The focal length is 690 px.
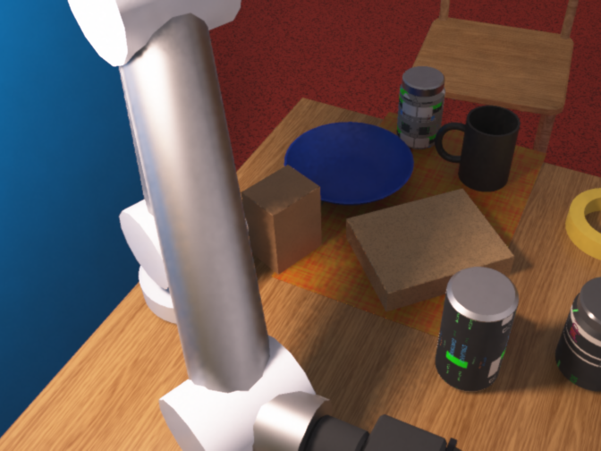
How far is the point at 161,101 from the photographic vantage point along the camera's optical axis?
1.679ft

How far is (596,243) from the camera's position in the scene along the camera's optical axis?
31.62 inches

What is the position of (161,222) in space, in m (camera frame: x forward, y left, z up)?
(0.538, 0.106, 0.002)

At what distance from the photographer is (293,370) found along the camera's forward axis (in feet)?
1.87

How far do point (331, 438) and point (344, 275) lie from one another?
0.29 meters

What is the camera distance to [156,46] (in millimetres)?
504

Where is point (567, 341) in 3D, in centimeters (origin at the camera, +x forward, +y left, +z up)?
(67.3, -26.4, -11.5)

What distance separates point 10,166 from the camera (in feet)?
3.12

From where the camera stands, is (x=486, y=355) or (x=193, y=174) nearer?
(x=193, y=174)

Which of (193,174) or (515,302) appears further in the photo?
(515,302)

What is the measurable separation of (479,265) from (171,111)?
41.3 centimetres

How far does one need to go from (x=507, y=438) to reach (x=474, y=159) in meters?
0.37

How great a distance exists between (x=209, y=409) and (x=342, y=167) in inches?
18.87

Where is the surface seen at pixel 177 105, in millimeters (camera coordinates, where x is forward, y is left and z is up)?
(513, 90, 88)

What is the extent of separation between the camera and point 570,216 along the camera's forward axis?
2.745 ft

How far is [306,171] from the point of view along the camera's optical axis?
93.8 centimetres

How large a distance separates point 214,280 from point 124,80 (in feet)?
0.54

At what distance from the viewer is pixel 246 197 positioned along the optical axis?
77.7cm

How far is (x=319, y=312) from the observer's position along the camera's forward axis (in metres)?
0.78

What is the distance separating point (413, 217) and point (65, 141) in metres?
0.53
